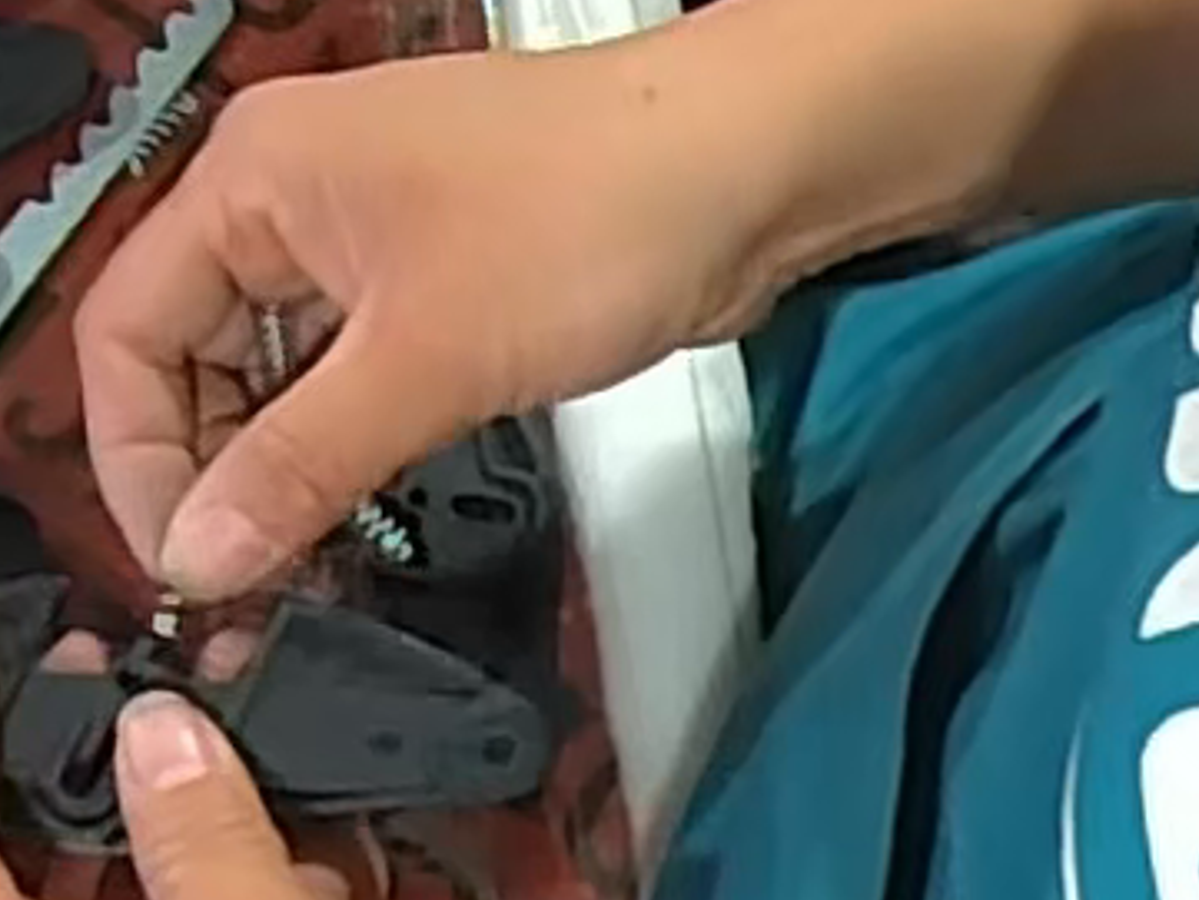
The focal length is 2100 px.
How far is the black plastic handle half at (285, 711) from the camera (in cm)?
33.9
